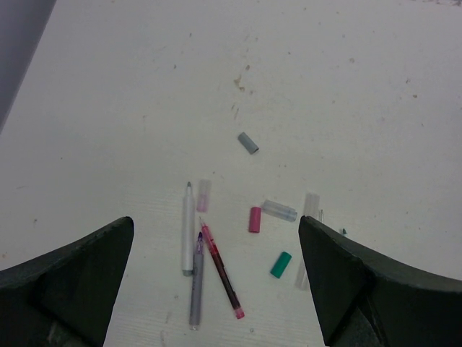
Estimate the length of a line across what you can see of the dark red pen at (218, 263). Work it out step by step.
Physical size ≈ 12.1 cm
Opposite edges: (200, 218), (241, 317)
Size in the image = sqrt((241 - 200)^2 + (317 - 218)^2) = 107 px
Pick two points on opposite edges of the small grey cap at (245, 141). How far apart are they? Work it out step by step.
Physical size ≈ 3.1 cm
Opposite edges: (239, 135), (255, 151)
Size in the image = sqrt((255 - 239)^2 + (151 - 135)^2) = 23 px
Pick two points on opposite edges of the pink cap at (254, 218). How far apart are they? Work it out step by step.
Physical size ≈ 3.0 cm
Opposite edges: (253, 232), (256, 207)
Size in the image = sqrt((256 - 253)^2 + (232 - 207)^2) = 25 px
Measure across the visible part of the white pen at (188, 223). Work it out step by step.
Physical size ≈ 11.0 cm
Opposite edges: (187, 275), (189, 182)
Size in the image = sqrt((189 - 187)^2 + (275 - 182)^2) = 93 px
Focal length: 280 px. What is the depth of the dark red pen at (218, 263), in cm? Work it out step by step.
Distance = focal length * physical size / size in the image = 280 * 12.1 / 107 = 31.7 cm
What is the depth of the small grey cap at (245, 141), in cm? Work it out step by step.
Distance = focal length * physical size / size in the image = 280 * 3.1 / 23 = 37.7 cm
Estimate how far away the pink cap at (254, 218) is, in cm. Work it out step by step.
Distance = focal length * physical size / size in the image = 280 * 3.0 / 25 = 33.6 cm
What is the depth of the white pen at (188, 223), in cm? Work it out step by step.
Distance = focal length * physical size / size in the image = 280 * 11.0 / 93 = 33.1 cm
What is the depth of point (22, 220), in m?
0.330
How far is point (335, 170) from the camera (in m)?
0.374
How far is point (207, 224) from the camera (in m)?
0.342
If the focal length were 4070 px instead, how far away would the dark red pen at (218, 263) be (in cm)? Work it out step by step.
Distance = focal length * physical size / size in the image = 4070 * 12.1 / 107 = 460.3 cm
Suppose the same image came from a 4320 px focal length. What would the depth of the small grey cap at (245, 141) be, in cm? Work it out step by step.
Distance = focal length * physical size / size in the image = 4320 * 3.1 / 23 = 582.3 cm
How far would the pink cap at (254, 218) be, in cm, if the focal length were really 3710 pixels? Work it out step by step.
Distance = focal length * physical size / size in the image = 3710 * 3.0 / 25 = 445.2 cm
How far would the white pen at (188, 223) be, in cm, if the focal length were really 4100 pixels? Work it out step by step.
Distance = focal length * physical size / size in the image = 4100 * 11.0 / 93 = 484.9 cm
